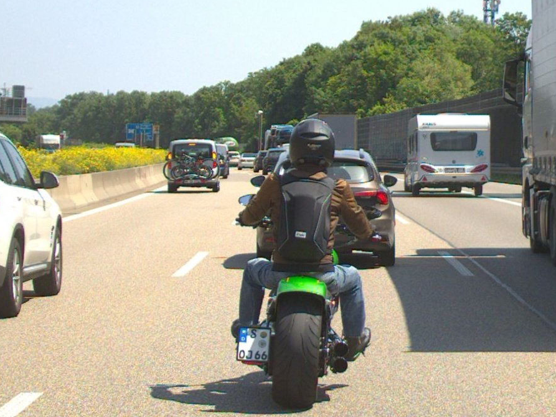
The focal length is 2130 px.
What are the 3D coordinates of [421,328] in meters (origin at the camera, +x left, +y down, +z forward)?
(-1.19, 0.99, 17.68)

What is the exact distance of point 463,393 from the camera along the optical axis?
13108mm

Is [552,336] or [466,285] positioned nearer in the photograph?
[552,336]

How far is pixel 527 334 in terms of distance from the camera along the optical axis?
17173 millimetres

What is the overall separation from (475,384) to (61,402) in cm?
268

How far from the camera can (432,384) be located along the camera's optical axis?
13.5 m

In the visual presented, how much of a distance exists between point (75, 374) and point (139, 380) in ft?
1.98

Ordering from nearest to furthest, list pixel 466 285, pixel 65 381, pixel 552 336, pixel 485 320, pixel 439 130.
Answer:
pixel 65 381 → pixel 552 336 → pixel 485 320 → pixel 466 285 → pixel 439 130

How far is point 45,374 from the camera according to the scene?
14279mm

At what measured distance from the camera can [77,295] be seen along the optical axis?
21488mm

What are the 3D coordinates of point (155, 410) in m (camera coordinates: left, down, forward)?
(0.70, 1.15, 12.24)

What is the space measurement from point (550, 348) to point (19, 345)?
3988 millimetres

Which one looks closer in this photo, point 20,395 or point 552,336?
point 20,395

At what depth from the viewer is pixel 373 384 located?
13.5 meters

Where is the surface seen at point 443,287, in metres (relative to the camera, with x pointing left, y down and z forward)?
(-1.77, 0.84, 22.70)

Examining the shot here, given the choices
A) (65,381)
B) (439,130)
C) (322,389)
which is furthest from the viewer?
(439,130)

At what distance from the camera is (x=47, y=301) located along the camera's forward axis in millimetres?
20468

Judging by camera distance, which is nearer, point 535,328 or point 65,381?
point 65,381

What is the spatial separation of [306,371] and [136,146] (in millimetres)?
66721

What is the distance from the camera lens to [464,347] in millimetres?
16119

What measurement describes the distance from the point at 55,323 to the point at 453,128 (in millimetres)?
47985

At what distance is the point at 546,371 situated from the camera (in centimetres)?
1434

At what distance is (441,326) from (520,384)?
4487 mm
